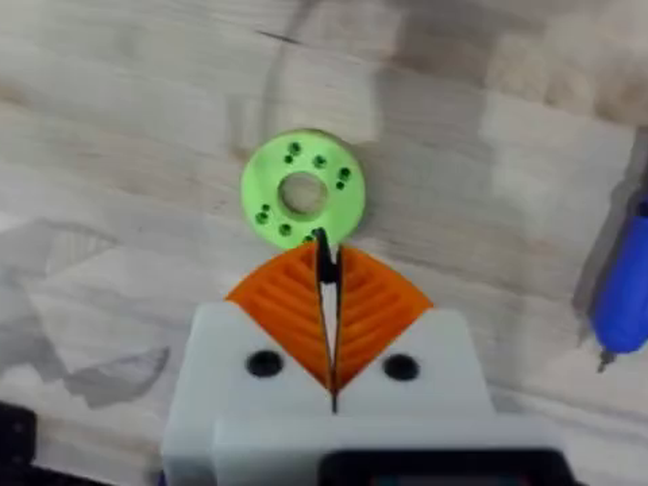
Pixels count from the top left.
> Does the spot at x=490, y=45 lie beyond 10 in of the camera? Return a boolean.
true
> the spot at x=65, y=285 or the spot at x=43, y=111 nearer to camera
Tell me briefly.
Looks like the spot at x=43, y=111.
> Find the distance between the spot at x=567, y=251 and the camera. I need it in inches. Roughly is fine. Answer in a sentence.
It's about 15 in away.
